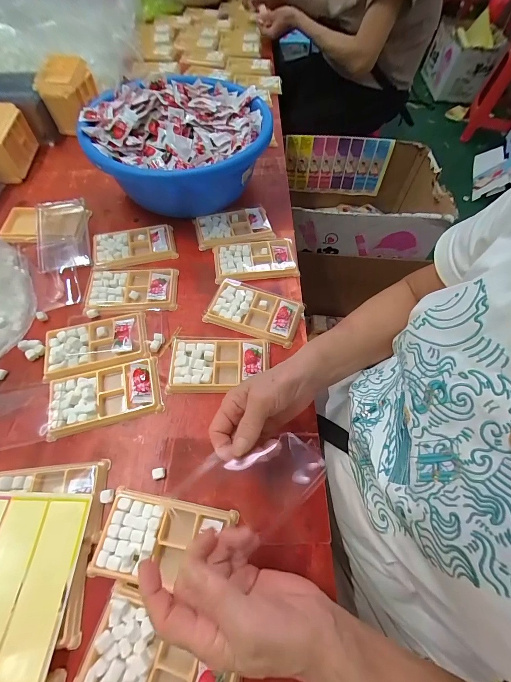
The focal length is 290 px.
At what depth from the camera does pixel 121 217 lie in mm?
558

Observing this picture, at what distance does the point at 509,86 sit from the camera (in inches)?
70.56

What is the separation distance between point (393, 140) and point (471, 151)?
1565 millimetres

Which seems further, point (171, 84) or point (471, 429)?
point (171, 84)

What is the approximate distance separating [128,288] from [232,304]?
167 mm

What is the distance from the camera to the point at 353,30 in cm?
87.9

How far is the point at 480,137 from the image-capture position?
191.4 cm

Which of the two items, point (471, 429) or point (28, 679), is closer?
point (471, 429)

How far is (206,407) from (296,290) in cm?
23.4

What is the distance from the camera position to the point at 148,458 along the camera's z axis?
351mm

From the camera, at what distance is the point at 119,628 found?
269 millimetres

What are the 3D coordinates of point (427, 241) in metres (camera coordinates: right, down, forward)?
(0.468, -0.270, 0.799)

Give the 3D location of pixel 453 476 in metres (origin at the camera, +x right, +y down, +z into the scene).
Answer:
(0.129, 0.088, 0.191)

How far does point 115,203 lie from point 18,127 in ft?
0.91

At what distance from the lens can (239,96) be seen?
1.799 feet

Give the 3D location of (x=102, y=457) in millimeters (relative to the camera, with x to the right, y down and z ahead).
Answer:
(-182, 139, 351)

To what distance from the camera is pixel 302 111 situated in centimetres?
103.2

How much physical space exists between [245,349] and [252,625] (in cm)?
28.1

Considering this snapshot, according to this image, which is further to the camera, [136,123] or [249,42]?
[249,42]

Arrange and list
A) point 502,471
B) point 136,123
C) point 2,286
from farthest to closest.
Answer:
point 136,123, point 2,286, point 502,471

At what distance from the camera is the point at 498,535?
0.16 metres

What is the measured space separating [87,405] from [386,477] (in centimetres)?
34.2

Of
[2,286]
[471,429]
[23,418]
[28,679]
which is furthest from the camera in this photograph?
[2,286]
